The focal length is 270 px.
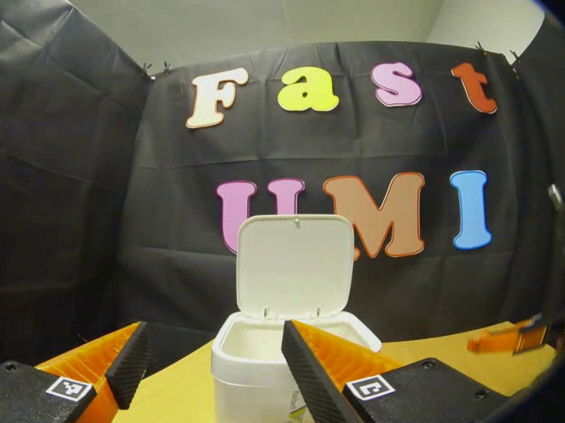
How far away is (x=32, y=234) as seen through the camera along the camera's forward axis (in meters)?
0.452

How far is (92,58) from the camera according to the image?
0.593m

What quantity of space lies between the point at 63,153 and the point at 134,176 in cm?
40.3

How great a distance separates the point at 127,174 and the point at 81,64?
537mm

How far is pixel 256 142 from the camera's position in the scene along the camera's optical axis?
90.6 cm

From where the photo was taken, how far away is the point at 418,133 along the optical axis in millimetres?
796

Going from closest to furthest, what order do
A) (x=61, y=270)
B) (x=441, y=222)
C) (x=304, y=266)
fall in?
1. (x=304, y=266)
2. (x=61, y=270)
3. (x=441, y=222)

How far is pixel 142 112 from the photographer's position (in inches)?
39.38

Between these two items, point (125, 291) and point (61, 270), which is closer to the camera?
point (61, 270)

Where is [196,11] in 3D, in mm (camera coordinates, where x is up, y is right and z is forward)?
(1729, -531, 1390)

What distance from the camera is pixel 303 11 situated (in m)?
1.472

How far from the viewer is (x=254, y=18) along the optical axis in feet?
5.015

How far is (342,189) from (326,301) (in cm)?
49.1

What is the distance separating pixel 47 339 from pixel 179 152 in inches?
35.48

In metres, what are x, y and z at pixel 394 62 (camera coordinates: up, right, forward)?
(0.648, 0.496, 0.844)

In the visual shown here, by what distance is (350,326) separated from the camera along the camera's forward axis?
38.2cm

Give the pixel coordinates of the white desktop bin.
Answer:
(261, 406)

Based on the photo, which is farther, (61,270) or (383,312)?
(383,312)
